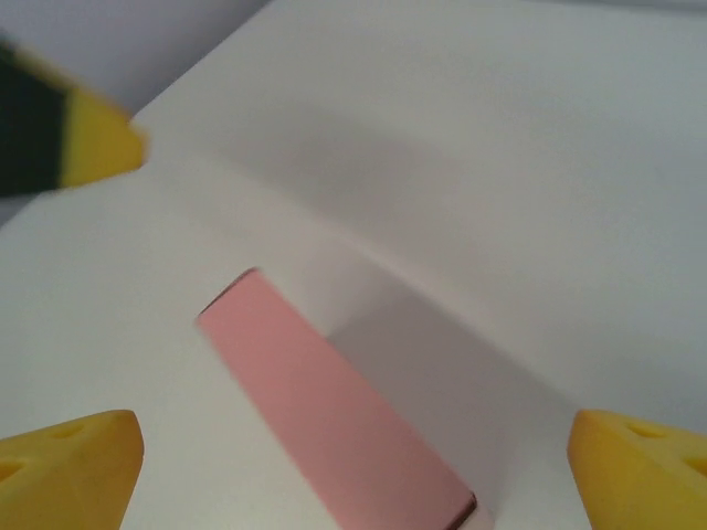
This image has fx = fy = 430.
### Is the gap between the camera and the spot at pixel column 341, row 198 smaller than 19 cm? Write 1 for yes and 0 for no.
0

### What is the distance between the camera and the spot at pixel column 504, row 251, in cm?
About 29.3 cm

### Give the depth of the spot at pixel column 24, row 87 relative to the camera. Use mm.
About 145 mm

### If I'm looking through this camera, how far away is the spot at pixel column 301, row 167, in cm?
About 41.5 cm

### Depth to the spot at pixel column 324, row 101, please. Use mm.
About 463 mm

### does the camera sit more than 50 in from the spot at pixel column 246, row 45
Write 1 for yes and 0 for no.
0

